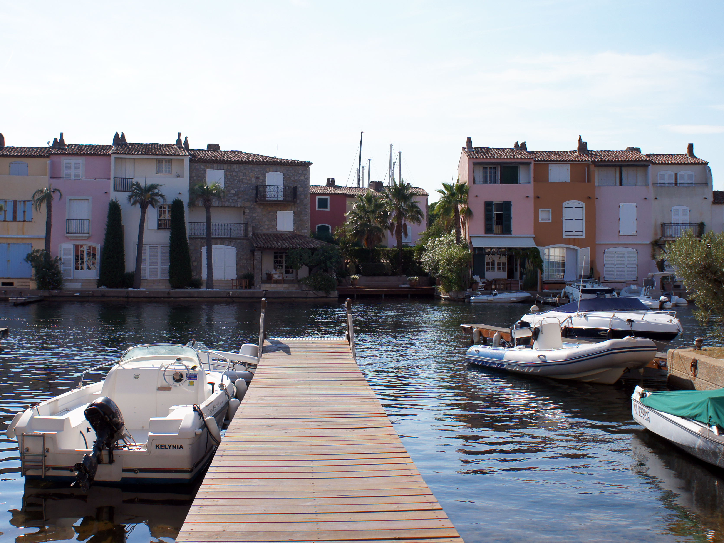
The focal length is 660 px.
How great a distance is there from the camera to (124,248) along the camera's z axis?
42.5 m

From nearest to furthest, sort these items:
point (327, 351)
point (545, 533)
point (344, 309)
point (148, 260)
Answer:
point (545, 533)
point (327, 351)
point (344, 309)
point (148, 260)

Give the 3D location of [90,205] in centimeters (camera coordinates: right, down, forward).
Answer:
(-1821, -441, 4304)

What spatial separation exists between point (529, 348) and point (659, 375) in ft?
10.1

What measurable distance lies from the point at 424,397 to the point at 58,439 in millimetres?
7939

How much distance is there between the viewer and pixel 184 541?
198 inches

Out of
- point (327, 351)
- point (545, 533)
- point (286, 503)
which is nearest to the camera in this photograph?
point (286, 503)

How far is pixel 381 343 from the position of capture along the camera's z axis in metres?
22.0

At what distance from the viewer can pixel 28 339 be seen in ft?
70.1

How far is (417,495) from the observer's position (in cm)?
607

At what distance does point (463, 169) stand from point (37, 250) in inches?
1167

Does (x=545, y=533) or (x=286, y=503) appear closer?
(x=286, y=503)

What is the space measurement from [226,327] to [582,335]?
1339cm

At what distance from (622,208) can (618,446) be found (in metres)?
40.0

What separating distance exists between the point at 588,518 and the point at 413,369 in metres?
9.98

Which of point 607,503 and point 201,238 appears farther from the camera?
point 201,238

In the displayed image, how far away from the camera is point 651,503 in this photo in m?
8.08

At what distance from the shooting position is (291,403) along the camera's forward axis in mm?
9834

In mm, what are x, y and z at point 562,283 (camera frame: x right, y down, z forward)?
(13494, 787, 44995)

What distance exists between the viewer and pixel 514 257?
153 ft

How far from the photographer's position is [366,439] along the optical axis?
7.95m

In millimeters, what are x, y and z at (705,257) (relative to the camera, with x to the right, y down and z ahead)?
(7457, -295, 14664)
